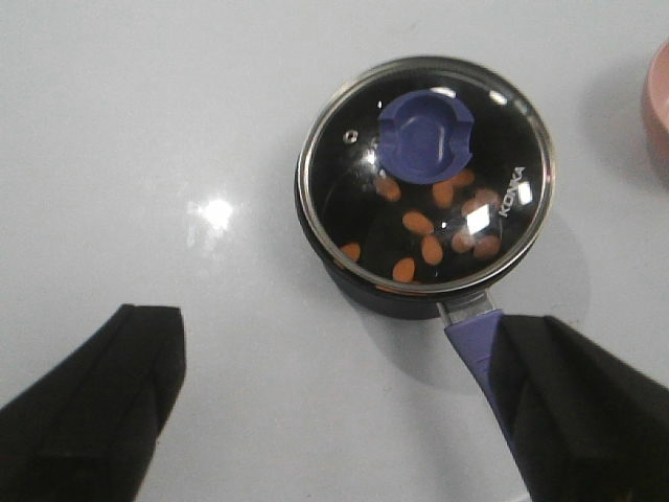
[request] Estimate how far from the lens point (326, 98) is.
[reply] The depth is 49.2 centimetres.
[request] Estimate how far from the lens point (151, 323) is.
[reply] The depth is 10.3 centimetres.
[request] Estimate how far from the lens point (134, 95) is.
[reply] The depth is 51.2 centimetres.
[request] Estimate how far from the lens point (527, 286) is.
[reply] The depth is 40.6 centimetres.
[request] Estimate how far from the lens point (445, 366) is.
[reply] The depth is 39.1 centimetres.
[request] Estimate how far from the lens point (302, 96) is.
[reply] The depth is 49.5 centimetres.
